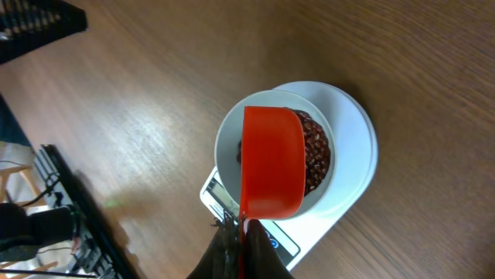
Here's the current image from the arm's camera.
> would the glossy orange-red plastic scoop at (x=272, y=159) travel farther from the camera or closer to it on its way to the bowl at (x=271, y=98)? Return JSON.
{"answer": "farther"}
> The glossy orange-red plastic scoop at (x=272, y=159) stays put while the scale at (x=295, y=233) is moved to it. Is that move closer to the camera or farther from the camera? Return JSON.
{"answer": "closer"}
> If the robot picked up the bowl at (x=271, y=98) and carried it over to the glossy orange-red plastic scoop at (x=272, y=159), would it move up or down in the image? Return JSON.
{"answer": "down"}
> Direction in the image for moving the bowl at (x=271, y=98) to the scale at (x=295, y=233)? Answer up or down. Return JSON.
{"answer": "down"}
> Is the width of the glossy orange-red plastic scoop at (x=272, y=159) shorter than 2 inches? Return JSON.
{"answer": true}
